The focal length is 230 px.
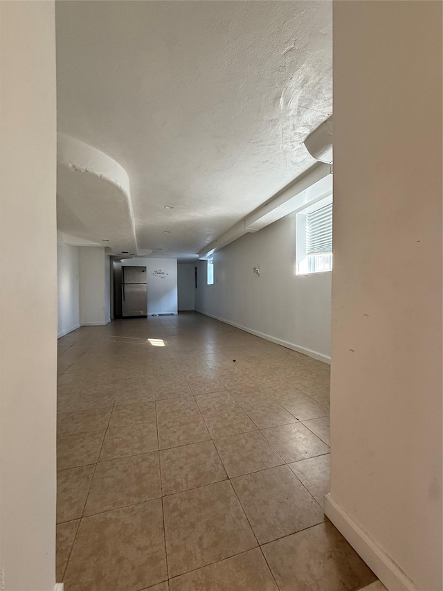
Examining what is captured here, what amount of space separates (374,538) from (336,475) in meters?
0.21

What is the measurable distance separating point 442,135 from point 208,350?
3966mm

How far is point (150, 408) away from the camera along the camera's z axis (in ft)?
6.96

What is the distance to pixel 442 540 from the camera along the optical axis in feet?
2.08

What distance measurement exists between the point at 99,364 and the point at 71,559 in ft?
9.25

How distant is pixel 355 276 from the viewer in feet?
3.06

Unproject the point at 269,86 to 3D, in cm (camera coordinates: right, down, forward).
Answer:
(33, -145, 158)

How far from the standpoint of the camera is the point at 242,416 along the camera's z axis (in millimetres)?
1968

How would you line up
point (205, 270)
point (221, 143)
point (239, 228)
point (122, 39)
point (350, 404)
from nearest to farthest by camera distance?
point (350, 404) → point (122, 39) → point (221, 143) → point (239, 228) → point (205, 270)

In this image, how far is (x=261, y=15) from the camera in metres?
1.18

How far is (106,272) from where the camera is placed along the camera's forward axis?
7.53 metres

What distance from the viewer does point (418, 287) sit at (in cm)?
70

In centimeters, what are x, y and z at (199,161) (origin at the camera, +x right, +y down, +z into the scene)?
(-24, -147, 251)

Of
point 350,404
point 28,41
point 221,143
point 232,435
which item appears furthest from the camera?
point 221,143

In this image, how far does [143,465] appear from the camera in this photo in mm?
1419

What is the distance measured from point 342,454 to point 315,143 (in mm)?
2319

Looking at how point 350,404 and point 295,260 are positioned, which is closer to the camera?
point 350,404

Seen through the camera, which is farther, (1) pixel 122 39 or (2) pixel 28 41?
(1) pixel 122 39

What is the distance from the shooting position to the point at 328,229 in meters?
3.36

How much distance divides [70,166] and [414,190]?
2.76m

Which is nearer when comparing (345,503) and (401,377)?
(401,377)

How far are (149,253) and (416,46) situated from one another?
8317mm

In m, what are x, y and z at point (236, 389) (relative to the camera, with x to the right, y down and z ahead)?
(0.16, 1.03, 2.50)
